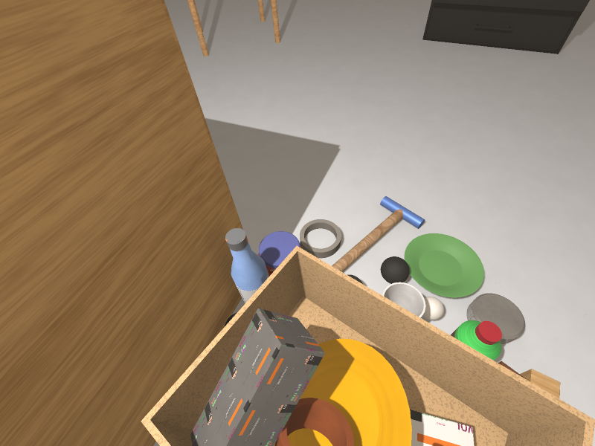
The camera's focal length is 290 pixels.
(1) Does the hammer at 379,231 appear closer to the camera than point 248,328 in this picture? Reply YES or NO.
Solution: NO
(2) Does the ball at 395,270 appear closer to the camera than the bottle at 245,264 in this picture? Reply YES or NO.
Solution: NO
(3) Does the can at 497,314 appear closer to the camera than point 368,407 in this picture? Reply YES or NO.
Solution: NO
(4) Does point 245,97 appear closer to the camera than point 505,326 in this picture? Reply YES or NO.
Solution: NO
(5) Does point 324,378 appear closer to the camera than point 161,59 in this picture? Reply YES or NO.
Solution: NO
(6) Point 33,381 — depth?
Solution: around 0.254 meters
